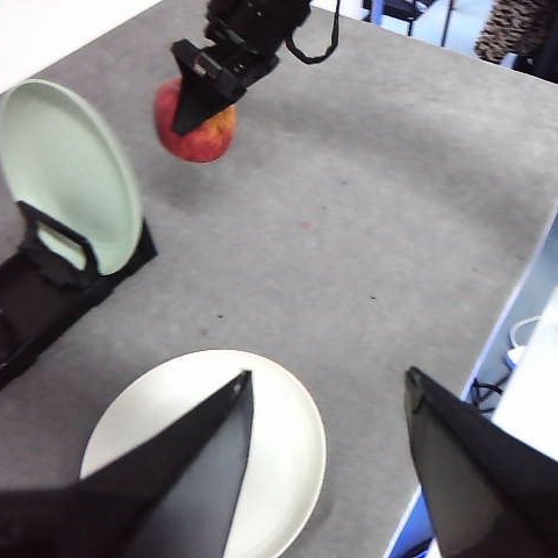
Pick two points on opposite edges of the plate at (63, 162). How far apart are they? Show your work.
True size ≈ 18.9 cm
Edge pixels: (0, 106), (141, 228)
Size in pixels = √((141 - 0)² + (228 - 106)²) = 186 px
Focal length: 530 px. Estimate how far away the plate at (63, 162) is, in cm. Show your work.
Distance = focal length · true size / size in pixels = 530 · 18.9 / 186 = 53.9 cm
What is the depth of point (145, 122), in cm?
74.7
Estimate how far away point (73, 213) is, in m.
0.563
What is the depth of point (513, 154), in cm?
72.2
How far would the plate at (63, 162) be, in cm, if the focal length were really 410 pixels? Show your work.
Distance = focal length · true size / size in pixels = 410 · 18.9 / 186 = 41.7 cm
